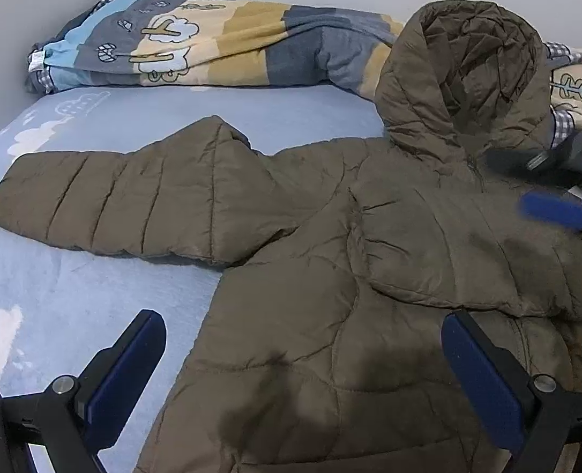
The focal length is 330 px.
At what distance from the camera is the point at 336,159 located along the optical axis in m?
0.382

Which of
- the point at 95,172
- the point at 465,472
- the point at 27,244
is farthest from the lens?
the point at 95,172

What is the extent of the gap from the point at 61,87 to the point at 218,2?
1.427 ft

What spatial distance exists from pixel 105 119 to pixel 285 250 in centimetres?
44.6

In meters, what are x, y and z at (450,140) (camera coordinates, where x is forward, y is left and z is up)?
(0.383, -0.209, 0.124)

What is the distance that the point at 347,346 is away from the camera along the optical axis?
219 millimetres

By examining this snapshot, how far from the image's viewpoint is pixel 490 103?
41.3 cm

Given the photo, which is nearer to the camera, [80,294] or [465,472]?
[465,472]

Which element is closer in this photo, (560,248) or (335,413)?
(335,413)

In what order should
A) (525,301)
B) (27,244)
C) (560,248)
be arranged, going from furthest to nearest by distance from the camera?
(27,244)
(560,248)
(525,301)

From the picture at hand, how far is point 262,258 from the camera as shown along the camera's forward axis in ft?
0.900

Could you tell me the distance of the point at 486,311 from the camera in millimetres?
235

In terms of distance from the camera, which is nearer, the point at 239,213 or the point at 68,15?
the point at 239,213

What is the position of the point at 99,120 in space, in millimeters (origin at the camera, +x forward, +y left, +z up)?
(491, 344, 200)

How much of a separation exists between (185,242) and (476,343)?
23.5cm

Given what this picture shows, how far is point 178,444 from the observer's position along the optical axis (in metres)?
0.162

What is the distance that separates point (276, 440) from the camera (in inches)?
6.88

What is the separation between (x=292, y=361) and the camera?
8.25 inches

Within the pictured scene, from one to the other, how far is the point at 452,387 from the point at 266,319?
0.466ft

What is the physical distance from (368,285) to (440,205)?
0.358 feet

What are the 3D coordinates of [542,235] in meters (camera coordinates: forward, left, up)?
(0.278, -0.266, -0.003)

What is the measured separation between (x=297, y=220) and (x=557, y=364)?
0.271 meters

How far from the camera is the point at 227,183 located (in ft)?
0.972
